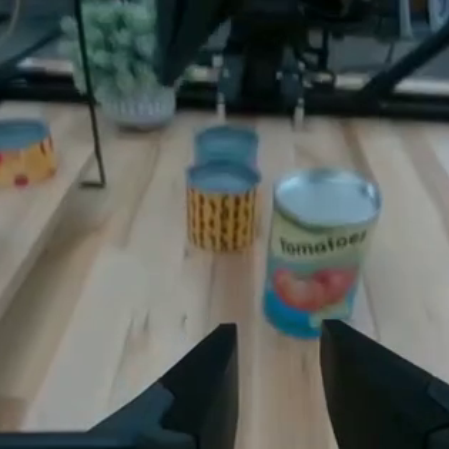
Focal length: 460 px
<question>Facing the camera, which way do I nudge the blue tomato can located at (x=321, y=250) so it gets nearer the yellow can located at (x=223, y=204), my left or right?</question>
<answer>right</answer>
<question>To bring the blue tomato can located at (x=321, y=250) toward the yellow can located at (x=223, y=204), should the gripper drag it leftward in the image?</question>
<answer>yes</answer>
